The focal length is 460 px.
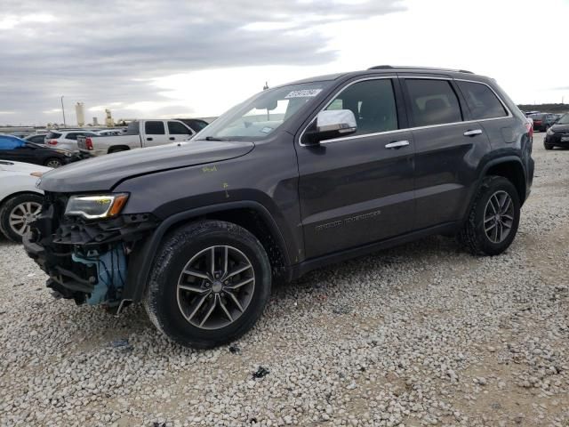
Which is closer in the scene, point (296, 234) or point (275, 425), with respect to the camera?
point (275, 425)

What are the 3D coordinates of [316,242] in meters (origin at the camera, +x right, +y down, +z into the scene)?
(0.25, 0.22, 3.51)

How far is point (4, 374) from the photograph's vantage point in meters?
2.98

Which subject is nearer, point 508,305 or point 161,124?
point 508,305

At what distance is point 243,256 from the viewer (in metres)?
3.14

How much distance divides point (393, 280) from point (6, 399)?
3.09 metres

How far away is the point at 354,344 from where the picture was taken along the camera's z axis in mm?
3148

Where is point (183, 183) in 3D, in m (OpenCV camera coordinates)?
(-0.64, -0.19, 2.93)

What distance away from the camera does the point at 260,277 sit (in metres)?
3.24

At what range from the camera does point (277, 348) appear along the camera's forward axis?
3.17m

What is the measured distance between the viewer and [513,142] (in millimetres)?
4766

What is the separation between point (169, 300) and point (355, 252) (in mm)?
1574

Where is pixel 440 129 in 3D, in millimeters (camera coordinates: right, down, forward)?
(1424, -767, 4227)

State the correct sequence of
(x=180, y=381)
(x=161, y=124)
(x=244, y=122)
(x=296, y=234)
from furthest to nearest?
1. (x=161, y=124)
2. (x=244, y=122)
3. (x=296, y=234)
4. (x=180, y=381)

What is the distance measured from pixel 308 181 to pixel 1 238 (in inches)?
211

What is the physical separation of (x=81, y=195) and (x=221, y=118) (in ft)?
6.04

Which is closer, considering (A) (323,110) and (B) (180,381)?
(B) (180,381)

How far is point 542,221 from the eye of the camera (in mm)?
6191

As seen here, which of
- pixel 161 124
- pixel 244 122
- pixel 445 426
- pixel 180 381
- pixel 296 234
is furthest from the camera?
pixel 161 124

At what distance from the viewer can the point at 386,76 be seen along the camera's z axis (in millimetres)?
4035

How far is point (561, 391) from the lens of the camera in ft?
8.39

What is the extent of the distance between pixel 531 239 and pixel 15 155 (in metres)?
12.8

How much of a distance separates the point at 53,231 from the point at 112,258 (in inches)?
20.8
